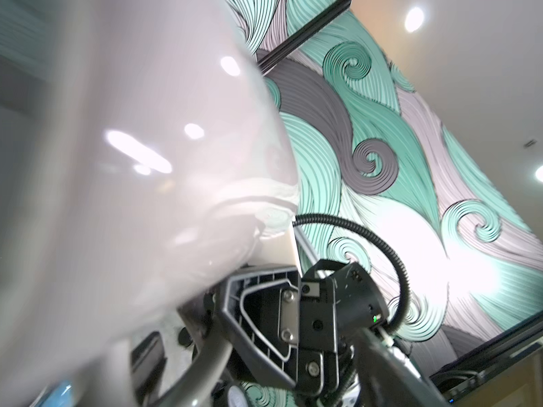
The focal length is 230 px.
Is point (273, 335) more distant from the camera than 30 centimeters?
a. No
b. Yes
a
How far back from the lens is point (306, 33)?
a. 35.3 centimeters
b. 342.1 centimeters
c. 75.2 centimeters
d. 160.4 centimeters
c
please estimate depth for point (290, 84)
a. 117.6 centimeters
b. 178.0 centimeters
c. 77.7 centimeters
c
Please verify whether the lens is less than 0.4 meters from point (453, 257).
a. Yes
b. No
b
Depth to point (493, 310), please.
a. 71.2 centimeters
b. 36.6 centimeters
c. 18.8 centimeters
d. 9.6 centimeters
a
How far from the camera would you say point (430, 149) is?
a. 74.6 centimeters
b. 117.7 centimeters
a
